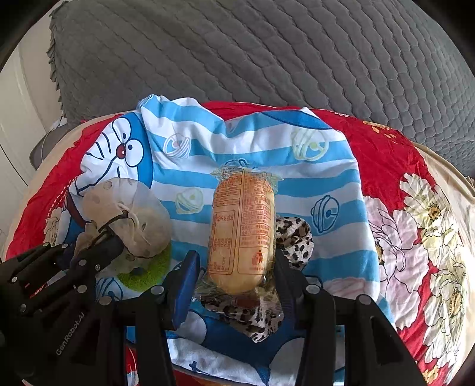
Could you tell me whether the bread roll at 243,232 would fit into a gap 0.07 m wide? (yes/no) yes
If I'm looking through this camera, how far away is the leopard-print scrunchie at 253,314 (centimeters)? Depth: 8.9 cm.
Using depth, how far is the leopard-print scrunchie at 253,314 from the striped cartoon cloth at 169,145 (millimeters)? Around 190 mm, point to point.
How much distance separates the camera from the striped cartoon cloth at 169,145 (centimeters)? It's 19.4 cm away.
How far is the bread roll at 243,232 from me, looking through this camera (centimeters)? Looks like 10.4 cm.
